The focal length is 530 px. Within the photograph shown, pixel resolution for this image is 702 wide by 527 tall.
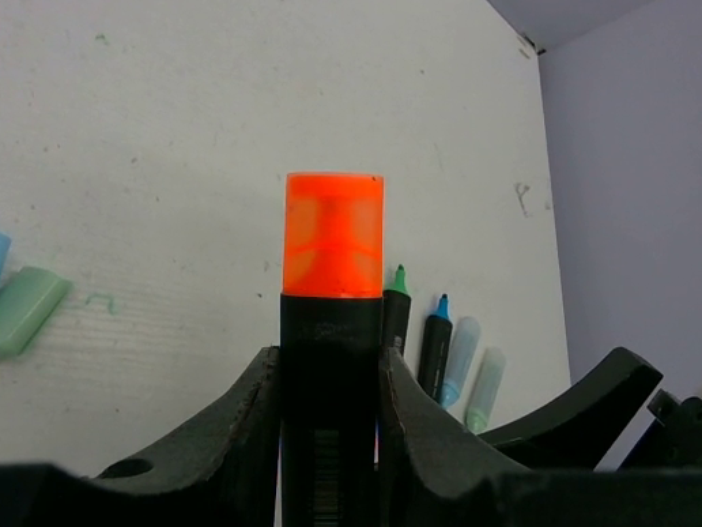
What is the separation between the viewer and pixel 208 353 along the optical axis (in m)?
0.305

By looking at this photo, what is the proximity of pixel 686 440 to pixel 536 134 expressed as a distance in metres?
0.622

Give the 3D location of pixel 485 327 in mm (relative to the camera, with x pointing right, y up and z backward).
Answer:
(133, -63, -519)

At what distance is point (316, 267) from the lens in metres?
0.135

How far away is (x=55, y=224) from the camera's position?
0.858ft

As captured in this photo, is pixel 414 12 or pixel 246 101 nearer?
pixel 246 101

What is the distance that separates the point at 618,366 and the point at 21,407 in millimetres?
247

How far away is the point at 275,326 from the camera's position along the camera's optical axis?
0.342 meters

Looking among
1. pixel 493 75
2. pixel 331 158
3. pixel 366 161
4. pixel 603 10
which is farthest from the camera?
pixel 603 10

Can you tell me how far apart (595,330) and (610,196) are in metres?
0.180

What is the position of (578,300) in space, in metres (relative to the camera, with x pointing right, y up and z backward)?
(0.303, -0.049, -0.692)

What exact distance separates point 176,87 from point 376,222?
9.35 inches

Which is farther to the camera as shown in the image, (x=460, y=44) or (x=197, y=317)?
(x=460, y=44)

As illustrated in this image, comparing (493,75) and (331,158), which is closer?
(331,158)

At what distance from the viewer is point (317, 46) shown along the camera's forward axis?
0.426 m

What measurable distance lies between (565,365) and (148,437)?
0.512m

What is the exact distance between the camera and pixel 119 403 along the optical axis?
264mm

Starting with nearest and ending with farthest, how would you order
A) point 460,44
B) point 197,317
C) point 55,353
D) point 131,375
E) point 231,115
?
point 55,353
point 131,375
point 197,317
point 231,115
point 460,44

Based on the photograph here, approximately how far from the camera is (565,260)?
0.718 meters

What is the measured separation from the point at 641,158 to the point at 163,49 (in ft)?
1.987

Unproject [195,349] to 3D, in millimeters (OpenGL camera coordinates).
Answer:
(-87, -48, -300)

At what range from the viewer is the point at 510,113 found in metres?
0.663

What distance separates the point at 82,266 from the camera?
26.6cm
